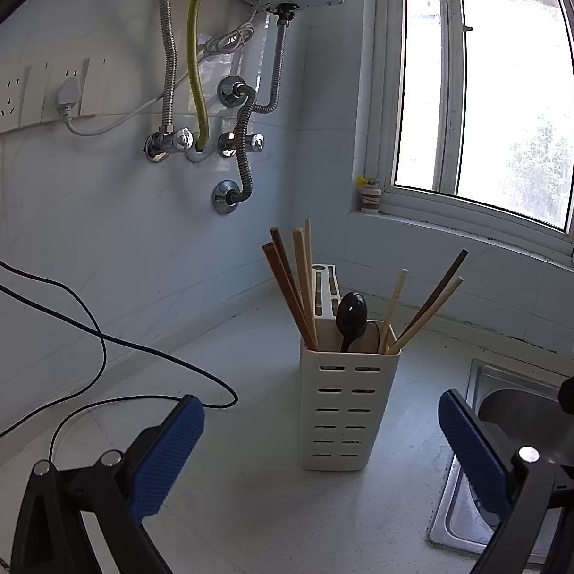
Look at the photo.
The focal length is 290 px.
Input: Quick one: depth of the steel sink in mm? If something is missing from the image, reply can't see it.
Output: 405 mm
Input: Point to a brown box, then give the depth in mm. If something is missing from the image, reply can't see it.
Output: can't see it
Input: Give me the depth of the cream slotted utensil holder. (in mm)
If something is missing from the image, reply can't see it.
Output: 248 mm
Input: Give a pixel on the small jar, and its distance along the optical axis in mm. If something is missing from the image, reply can't see it.
Output: [369, 201], 597 mm
